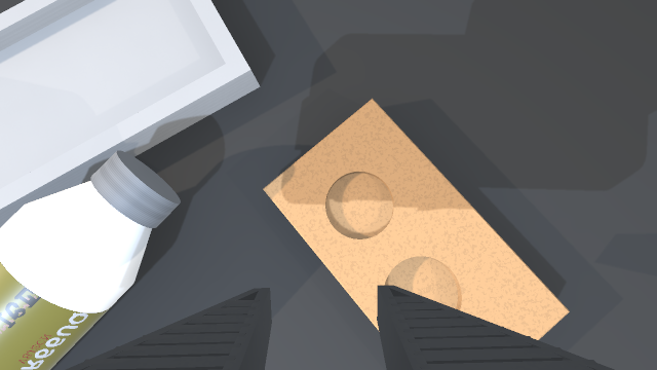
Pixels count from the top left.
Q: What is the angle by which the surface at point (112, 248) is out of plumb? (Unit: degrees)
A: 33
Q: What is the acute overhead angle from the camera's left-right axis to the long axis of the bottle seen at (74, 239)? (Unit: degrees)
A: 47
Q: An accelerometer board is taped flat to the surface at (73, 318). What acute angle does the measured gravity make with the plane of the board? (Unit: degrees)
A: 23
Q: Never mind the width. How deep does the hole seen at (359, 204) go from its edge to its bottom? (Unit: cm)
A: 0.3
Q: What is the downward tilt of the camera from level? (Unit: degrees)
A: 80
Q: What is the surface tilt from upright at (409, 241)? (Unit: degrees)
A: 90
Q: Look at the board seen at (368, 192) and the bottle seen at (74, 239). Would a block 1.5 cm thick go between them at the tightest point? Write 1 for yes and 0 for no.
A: 1
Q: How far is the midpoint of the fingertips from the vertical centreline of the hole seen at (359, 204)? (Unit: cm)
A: 3.5
